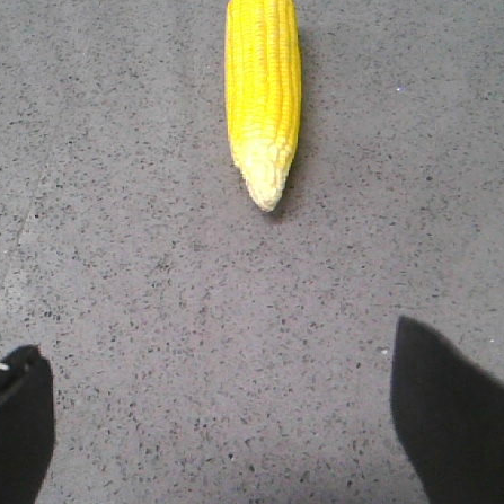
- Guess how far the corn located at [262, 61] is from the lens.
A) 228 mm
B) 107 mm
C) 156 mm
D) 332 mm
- D)
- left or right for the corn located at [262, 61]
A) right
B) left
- A)
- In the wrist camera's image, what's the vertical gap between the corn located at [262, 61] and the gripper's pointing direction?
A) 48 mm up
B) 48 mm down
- A)
